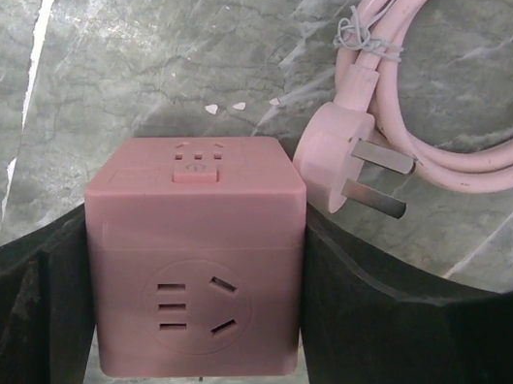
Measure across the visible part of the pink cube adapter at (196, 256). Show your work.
True size: about 5.6 cm
Opposite edges: (90, 258), (301, 256)
Apparent size = sqrt((301 - 90)^2 + (258 - 256)^2) = 211 px
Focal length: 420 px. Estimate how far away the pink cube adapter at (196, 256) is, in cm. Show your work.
Distance = focal length * true size / apparent size = 420 * 5.6 / 211 = 11.1 cm
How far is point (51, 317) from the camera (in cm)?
9.6
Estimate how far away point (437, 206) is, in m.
0.173
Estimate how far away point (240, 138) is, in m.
0.155
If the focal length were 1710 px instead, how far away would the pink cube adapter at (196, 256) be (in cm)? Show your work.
Distance = focal length * true size / apparent size = 1710 * 5.6 / 211 = 45.4 cm
